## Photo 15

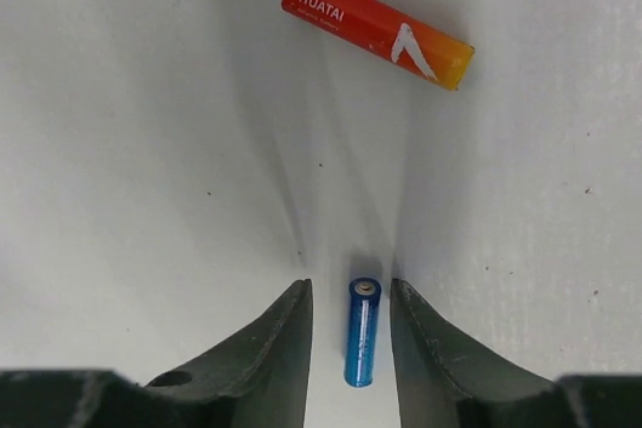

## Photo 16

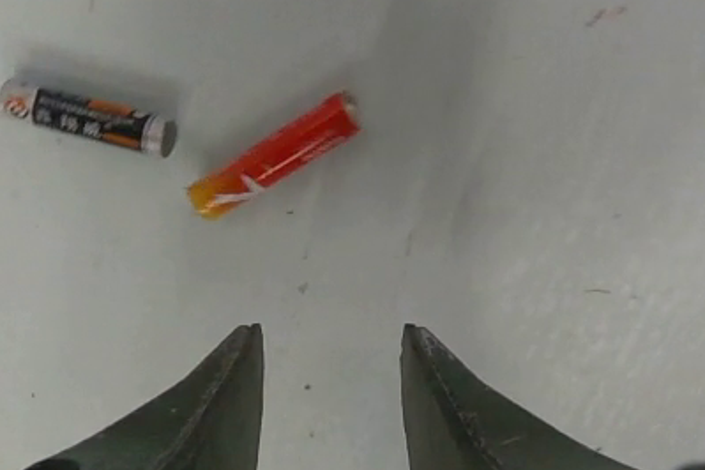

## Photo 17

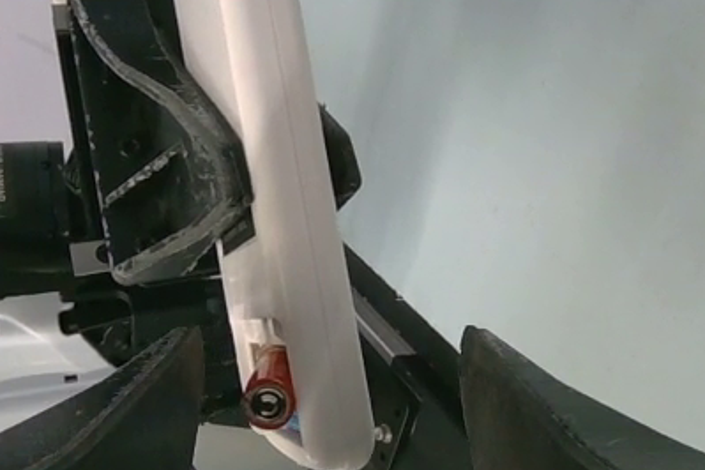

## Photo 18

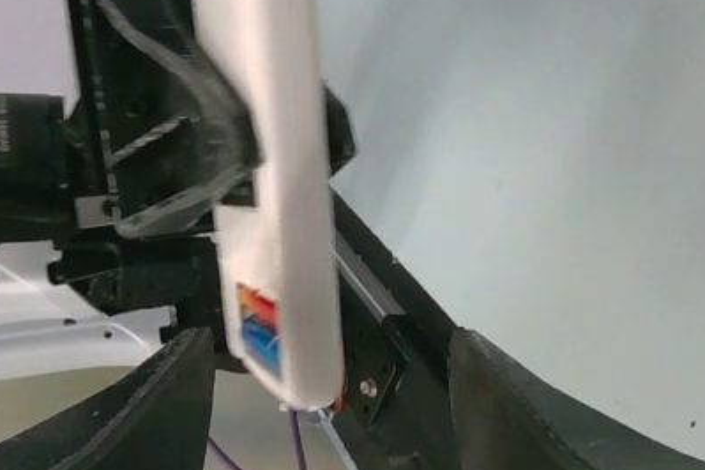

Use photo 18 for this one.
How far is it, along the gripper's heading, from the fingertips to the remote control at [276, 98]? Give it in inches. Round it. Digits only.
2
